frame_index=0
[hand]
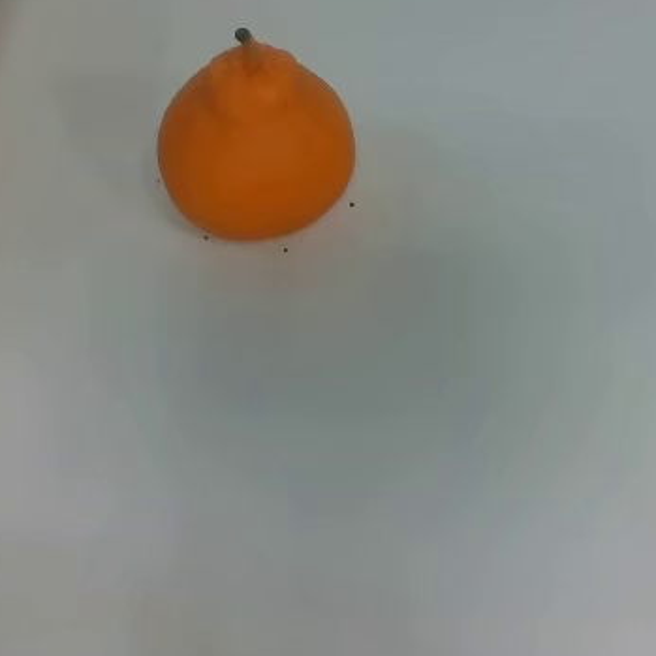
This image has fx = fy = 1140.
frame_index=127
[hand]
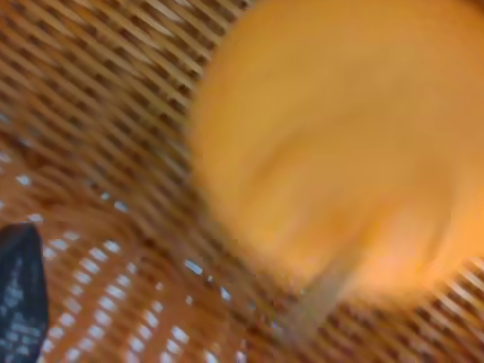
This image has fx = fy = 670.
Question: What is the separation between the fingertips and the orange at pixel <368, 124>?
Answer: From the end effector fingertips to the orange at pixel <368, 124> it is 4.7 centimeters.

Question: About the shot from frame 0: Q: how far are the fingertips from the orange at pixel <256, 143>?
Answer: The gap from the gripper tips to the orange at pixel <256, 143> is around 34.1 centimeters.

